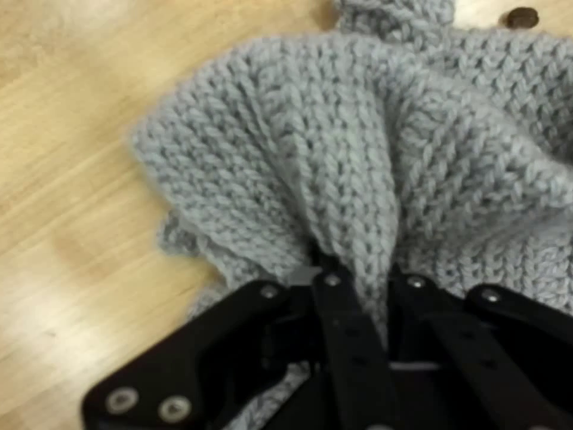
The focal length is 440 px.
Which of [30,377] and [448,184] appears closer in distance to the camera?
[448,184]

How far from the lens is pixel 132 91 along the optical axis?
0.15 m

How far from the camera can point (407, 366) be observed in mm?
96

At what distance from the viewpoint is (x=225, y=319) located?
0.347 ft

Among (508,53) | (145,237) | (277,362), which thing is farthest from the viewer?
(145,237)

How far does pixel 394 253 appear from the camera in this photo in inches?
5.86

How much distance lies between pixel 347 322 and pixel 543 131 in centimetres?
10.2

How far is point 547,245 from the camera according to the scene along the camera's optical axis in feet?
0.48

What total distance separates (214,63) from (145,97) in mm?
37

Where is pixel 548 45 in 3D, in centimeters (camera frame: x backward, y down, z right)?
(-14.2, -5.4, 8.3)

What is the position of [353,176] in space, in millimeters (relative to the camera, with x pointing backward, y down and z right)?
(-129, -11, 19)

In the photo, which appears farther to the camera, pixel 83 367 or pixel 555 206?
pixel 83 367

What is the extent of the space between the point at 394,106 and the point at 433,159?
2.0 centimetres

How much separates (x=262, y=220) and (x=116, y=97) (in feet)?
0.23

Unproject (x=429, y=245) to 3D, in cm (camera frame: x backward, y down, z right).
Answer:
(-14.6, 1.0, 4.7)

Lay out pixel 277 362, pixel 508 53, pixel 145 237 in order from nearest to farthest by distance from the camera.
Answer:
pixel 277 362 → pixel 508 53 → pixel 145 237

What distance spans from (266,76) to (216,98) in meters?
0.02

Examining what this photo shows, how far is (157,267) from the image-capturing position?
0.558ft

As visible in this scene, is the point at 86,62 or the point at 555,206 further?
the point at 86,62

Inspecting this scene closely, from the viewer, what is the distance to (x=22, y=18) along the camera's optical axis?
0.15m

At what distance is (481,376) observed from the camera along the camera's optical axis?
0.08 metres

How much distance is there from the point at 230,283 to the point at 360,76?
82 mm

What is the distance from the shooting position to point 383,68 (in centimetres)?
12.9
